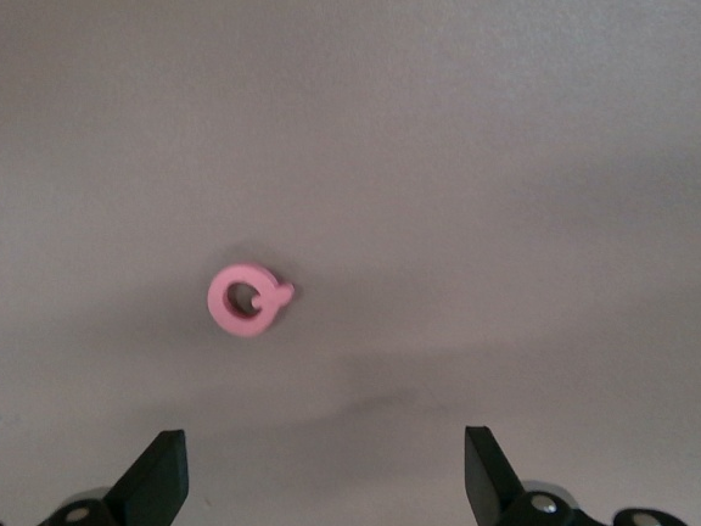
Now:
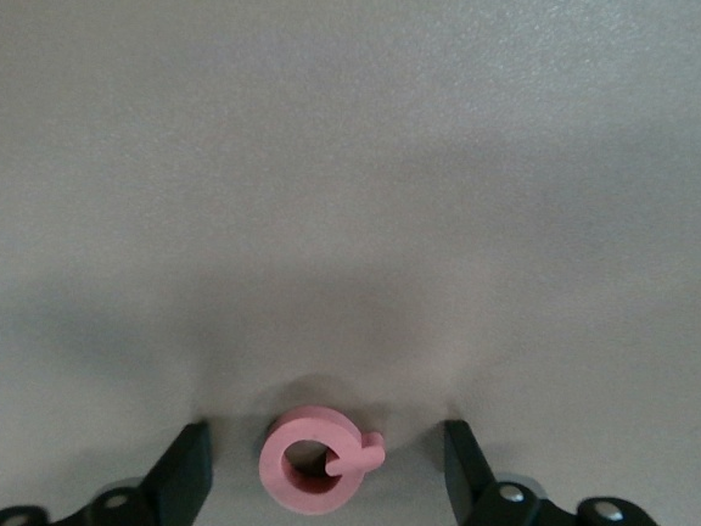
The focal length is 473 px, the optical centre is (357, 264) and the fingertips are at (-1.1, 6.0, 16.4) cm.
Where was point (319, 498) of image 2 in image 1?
[247, 323]
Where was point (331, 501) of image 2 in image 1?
[255, 325]
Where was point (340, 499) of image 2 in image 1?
[261, 324]
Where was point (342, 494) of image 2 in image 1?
[263, 321]
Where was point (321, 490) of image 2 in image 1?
[249, 317]
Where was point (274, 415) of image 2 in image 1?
[221, 267]
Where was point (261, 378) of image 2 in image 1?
[214, 242]
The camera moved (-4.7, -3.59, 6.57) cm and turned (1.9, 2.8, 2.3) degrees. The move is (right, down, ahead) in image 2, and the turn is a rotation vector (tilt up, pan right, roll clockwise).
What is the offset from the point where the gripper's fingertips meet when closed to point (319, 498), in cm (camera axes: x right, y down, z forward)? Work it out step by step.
Match in image 1: (247, 323)
Lens distortion: small
Without the rotation = (247, 323) rotated by (-1.9, -2.8, -2.3) degrees = (225, 345)
Parallax in y = 345 − 498 = -153 px
Pixels from centre = 345 − 264 = 81 px
Depth = (focal length × move down − pixels from centre × move ahead) / parallax = (473 × (-3.59) − 81 × 6.57) / (-153) = (-1698.07 − 532.17) / (-153) = -2230.24 / (-153) = 14.6 cm
Right of the camera = (x − centre x) × depth / focal length = (319 − 357) × 14.6 / 473 = -1.2 cm
Down from the camera = (y − centre y) × depth / focal length = (498 − 264) × 14.6 / 473 = 7.2 cm
Offset = (right, down, depth) − fingertips = (-1.2, 7.2, 14.6) − (-1.1, 6.0, 16.4) = (-0.1, 1.2, -1.8) cm
Would the fingertips close on that exact spot? maybe
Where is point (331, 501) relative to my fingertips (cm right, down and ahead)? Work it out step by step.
Match in image 1: (255, 325)
Lens distortion: small
Without the rotation = (255, 325) rotated by (-1.9, -2.8, -2.3) degrees = (233, 346)
Parallax in y = 346 − 501 = -155 px
Pixels from centre = 346 − 264 = 82 px
Depth = (focal length × move down − pixels from centre × move ahead) / parallax = (473 × (-3.59) − 82 × 6.57) / (-155) = (-1698.07 − 538.74) / (-155) = -2236.81 / (-155) = 14.4 cm
Right of the camera = (x − centre x) × depth / focal length = (331 − 357) × 14.4 / 473 = -0.8 cm
Down from the camera = (y − centre y) × depth / focal length = (501 − 264) × 14.4 / 473 = 7.2 cm
Offset = (right, down, depth) − fingertips = (-0.8, 7.2, 14.4) − (-1.1, 6.0, 16.4) = (0.3, 1.2, -2.0) cm
Would the fingertips close on that exact spot? maybe
